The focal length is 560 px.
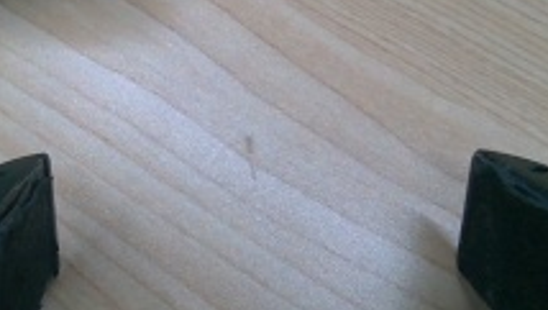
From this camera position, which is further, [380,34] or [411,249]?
[380,34]

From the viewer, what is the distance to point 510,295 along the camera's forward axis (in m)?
0.082

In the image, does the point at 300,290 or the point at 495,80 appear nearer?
the point at 300,290

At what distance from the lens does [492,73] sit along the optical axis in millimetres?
131

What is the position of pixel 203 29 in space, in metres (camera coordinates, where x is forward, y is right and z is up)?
(0.130, -0.017, 0.030)

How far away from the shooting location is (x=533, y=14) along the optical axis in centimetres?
14.1

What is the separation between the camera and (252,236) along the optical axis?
10.7cm

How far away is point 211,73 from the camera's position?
12.4 cm

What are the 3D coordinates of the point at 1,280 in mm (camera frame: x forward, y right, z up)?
(64, -33, -15)

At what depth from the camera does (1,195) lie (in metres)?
0.070

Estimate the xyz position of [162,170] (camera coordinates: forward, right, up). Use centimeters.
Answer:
(11.1, -2.3, -0.3)

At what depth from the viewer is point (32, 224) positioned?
7.5 centimetres

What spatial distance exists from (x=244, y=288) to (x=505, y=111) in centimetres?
6.9

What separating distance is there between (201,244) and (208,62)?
0.141 feet

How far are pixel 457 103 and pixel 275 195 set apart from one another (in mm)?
46

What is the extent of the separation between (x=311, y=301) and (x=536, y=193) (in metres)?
0.043

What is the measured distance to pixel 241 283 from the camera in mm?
102

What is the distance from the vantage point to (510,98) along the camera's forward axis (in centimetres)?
12.8

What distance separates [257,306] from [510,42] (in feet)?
0.284
